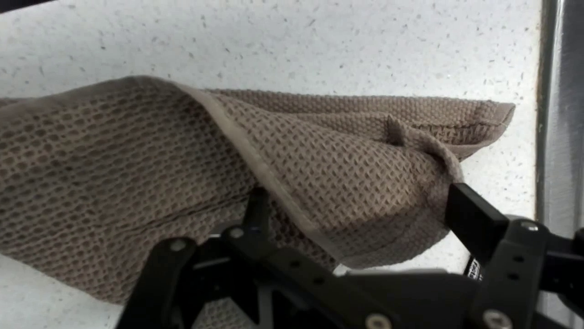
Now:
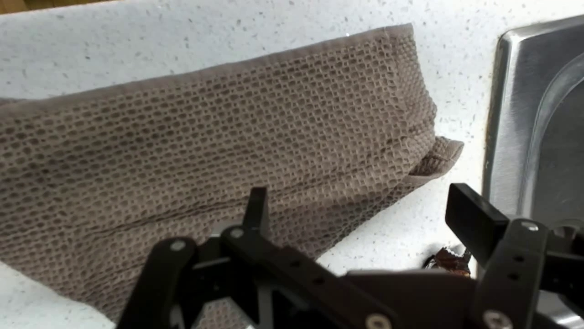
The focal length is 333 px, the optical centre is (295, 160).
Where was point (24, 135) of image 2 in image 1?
[43, 132]
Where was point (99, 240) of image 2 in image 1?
[131, 238]
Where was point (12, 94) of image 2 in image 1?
[31, 94]
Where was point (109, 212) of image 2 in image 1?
[138, 208]
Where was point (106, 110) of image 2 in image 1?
[124, 102]
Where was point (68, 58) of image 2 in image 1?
[84, 50]
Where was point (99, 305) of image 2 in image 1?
hidden
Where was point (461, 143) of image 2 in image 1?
[512, 105]
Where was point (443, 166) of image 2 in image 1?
[493, 131]
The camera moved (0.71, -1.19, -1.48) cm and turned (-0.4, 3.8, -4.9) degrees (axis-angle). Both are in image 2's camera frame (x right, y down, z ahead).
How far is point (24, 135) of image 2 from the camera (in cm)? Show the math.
Same point in image 1: (43, 132)
Lens distortion: small
With the camera's turn undone = (43, 132) rotated by (0.4, -3.8, 4.9) degrees = (10, 104)
Shift in y = 104 - 135 = -31 px
Pixels from centre = 104 - 160 = -56 px
Depth = (focal length * move down - pixels from centre * move ahead) / shift = (333 * (-1.19) - (-56) * (-1.48)) / (-31) = (-396.27 - 82.88) / (-31) = -479.15 / (-31) = 15.5 cm
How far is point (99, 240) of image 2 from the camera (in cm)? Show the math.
Same point in image 1: (131, 238)
Lens distortion: small
With the camera's turn undone = (131, 238) rotated by (0.4, -3.8, 4.9) degrees = (97, 223)
Shift in y = 223 - 240 = -17 px
Pixels from centre = 223 - 160 = 63 px
Depth = (focal length * move down - pixels from centre * move ahead) / shift = (333 * (-1.19) - 63 * (-1.48)) / (-17) = (-396.27 - (-93.24)) / (-17) = -303.03 / (-17) = 17.8 cm
